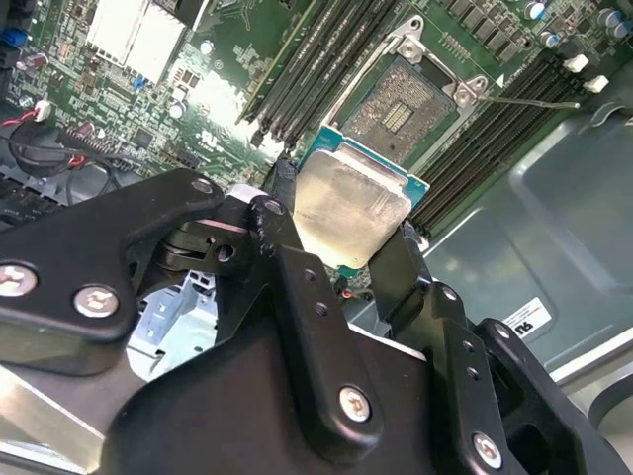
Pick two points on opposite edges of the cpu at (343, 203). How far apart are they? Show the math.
Real span ≈ 4.2 cm
Endpoints: (296, 175), (393, 233)
Span in the image = √((393 − 296)² + (233 − 175)²) = 113 px
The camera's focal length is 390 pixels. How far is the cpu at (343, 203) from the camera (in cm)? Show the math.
Distance = focal length × real span ÷ span in the image = 390 × 4.2 ÷ 113 = 14.5 cm
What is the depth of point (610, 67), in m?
0.238
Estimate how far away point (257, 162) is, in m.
0.278
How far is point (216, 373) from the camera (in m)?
0.063
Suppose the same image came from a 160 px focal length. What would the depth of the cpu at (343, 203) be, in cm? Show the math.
Distance = focal length × real span ÷ span in the image = 160 × 4.2 ÷ 113 = 5.9 cm
